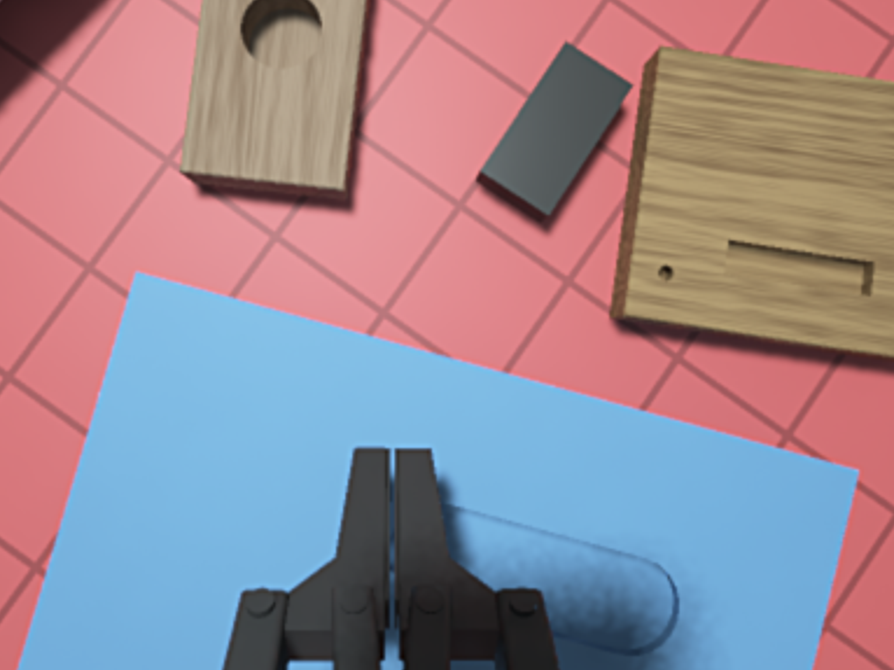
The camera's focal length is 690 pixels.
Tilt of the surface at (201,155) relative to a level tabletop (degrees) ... 0 deg
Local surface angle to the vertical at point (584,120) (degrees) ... 90 deg
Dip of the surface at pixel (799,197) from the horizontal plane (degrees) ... 0 deg
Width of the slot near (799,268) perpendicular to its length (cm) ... 1.0 cm
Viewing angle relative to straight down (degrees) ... 4 deg
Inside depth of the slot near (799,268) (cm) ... 0.5 cm
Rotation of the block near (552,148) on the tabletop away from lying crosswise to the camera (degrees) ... 57 deg
